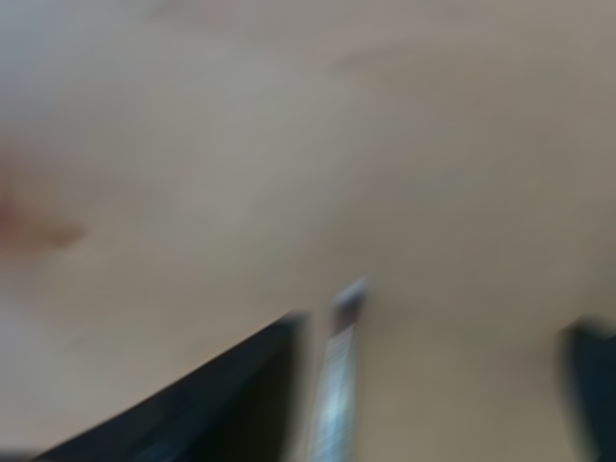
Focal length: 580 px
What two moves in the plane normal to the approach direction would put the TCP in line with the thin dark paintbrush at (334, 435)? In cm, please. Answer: 1.9 to the left / 2.4 down
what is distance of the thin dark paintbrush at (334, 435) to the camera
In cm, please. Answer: 12.1
